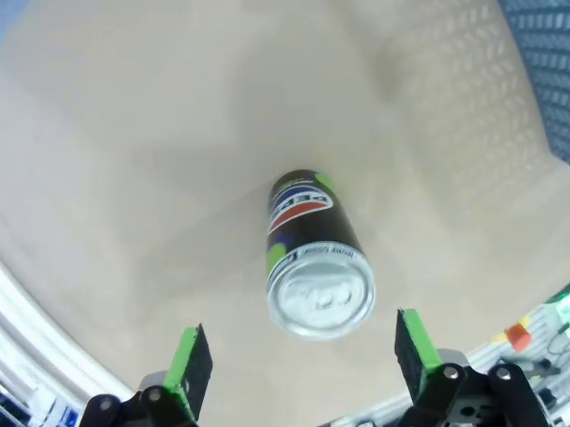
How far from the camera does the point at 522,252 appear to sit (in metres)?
0.323

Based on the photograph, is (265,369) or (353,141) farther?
(265,369)

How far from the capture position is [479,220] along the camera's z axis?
0.306 metres

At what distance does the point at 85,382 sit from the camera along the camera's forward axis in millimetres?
375

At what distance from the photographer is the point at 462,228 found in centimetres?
30.9

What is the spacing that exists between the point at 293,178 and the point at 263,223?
5.4 cm

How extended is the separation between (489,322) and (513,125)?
0.237 m

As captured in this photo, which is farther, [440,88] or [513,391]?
[440,88]

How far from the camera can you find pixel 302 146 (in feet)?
0.905

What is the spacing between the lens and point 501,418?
7.4 cm

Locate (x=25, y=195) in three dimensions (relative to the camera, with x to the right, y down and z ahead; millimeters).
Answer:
(-261, -21, 281)

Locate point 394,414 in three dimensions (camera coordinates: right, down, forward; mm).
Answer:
(230, 421, 620)

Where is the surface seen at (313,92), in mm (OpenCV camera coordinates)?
(22, -95, 259)

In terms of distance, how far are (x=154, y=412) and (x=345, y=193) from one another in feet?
0.779

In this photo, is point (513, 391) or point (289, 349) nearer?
point (513, 391)

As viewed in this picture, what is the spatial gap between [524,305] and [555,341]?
0.392m

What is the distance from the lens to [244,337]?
35.1 centimetres

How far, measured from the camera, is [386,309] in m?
0.343

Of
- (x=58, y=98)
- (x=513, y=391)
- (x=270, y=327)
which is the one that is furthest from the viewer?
(x=270, y=327)

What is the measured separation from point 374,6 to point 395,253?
8.68 inches

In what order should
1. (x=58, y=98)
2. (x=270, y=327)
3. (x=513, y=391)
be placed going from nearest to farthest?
(x=513, y=391) < (x=58, y=98) < (x=270, y=327)

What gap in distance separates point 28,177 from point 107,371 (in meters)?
0.259

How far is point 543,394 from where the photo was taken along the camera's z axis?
642mm
